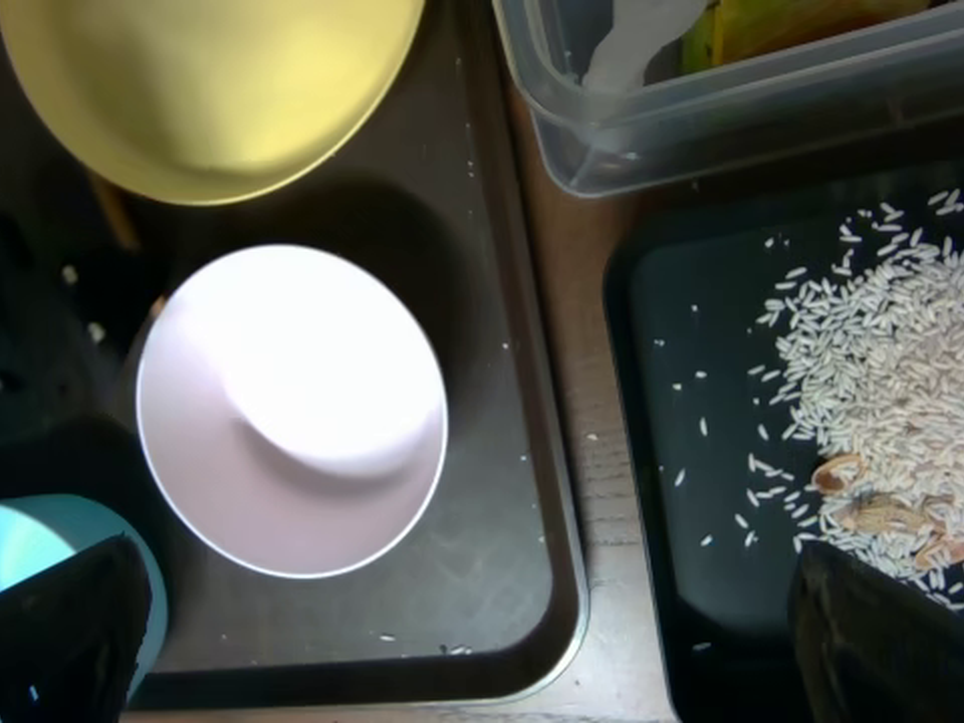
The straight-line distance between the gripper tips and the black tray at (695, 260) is 18.3 cm.
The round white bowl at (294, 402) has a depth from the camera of 27.7 cm.
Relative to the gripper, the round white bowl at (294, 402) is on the left.
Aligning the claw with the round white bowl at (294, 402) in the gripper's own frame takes 7.2 cm to the left and 6.1 cm down.
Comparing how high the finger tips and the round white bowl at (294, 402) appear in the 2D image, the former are lower.
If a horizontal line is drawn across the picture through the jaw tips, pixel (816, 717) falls below it.
